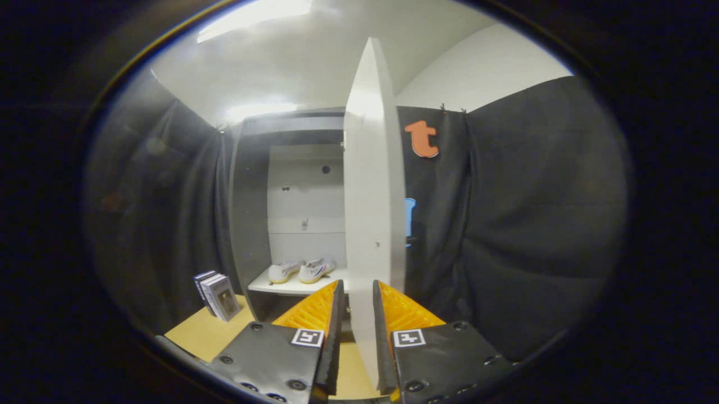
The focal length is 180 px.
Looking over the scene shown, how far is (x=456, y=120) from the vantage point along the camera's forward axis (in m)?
0.944

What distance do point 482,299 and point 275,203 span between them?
1.196m

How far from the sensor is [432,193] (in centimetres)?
97.1

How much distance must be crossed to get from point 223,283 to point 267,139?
74.8cm

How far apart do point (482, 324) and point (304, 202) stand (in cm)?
120.7

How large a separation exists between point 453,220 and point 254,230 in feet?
3.225

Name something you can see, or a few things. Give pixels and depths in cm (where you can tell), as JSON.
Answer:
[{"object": "white shelf", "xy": [281, 287], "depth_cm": 48.0}, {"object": "tan tabletop", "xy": [205, 333]}]

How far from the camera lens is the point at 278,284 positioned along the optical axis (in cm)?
50.7

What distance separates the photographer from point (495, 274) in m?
0.705

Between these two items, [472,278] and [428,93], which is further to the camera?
[428,93]

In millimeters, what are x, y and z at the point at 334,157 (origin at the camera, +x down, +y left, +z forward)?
(-270, 136, 797)

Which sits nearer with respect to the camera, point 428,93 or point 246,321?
point 246,321

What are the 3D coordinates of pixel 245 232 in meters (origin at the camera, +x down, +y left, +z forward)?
(0.085, 0.385, 0.506)

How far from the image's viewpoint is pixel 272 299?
62.2 cm

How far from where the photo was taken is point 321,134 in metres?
0.585

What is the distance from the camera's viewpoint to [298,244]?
2.480ft

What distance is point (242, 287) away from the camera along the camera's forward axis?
42.4cm

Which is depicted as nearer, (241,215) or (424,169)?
(241,215)
